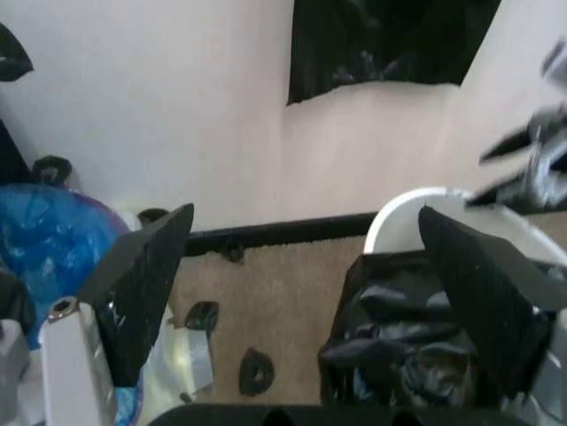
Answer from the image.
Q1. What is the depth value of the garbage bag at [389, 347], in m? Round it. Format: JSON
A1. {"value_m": 0.25}

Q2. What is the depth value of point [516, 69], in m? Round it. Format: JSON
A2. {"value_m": 0.51}

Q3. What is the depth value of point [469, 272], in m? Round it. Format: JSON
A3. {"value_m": 0.09}

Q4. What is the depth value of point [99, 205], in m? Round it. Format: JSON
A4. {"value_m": 0.44}

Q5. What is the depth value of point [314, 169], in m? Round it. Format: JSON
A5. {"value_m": 0.57}

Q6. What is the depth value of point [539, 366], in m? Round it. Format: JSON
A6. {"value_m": 0.07}

